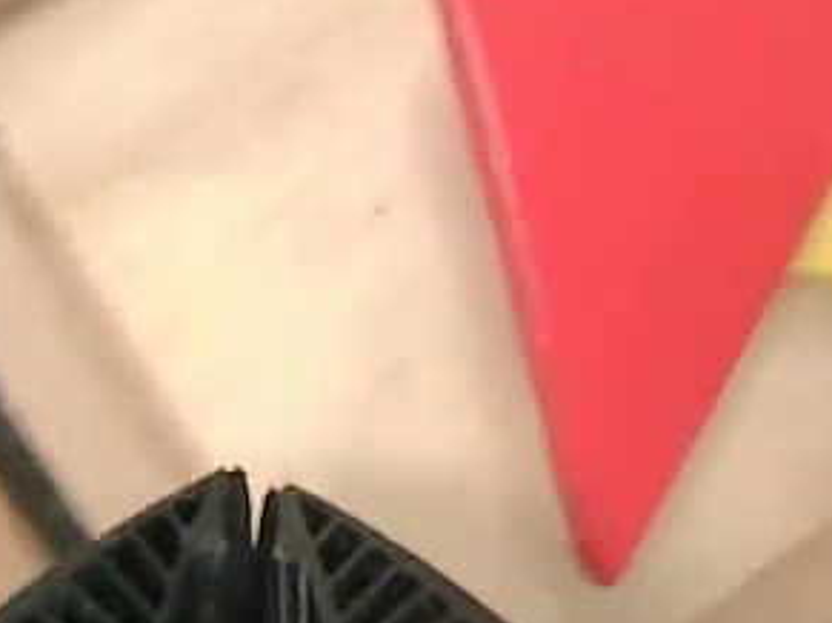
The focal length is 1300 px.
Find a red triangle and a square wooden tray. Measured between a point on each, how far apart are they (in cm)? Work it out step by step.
Red triangle: at (676, 61), depth ≈ 14.7 cm
Square wooden tray: at (141, 104), depth ≈ 15.3 cm
Difference across the image ≈ 6.1 cm
Depth difference = 15.3 - 14.7 = 0.6 cm
Distance = sqrt(difference across the image^2 + depth difference^2) = sqrt(6.1^2 + 0.6^2) = 6.1 cm
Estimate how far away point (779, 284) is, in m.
0.148
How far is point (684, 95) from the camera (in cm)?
14.7
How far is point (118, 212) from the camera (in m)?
0.152
